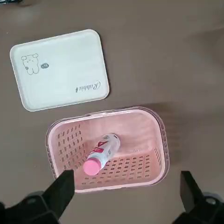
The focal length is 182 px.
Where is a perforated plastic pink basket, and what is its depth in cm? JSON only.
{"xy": [132, 166], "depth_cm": 54.3}
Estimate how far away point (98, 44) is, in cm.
56.8
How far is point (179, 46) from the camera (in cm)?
55.6
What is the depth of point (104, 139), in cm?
53.9
